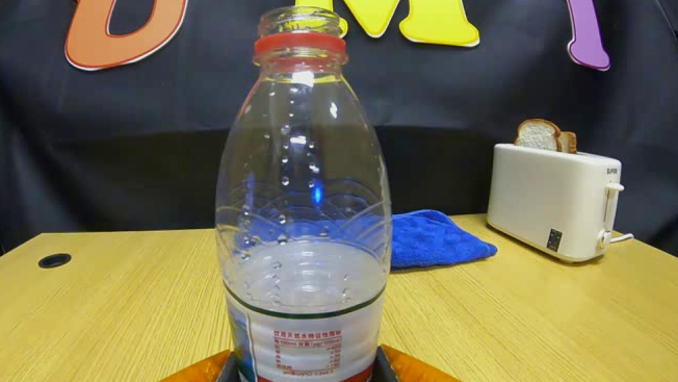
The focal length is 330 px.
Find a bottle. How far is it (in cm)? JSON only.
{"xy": [304, 230], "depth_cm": 9.6}
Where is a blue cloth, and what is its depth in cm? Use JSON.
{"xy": [428, 243], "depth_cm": 37.1}
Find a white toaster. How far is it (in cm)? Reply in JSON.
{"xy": [557, 188], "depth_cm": 31.8}
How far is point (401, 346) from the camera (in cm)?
22.0
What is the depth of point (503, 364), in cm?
18.3
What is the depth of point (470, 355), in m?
0.199
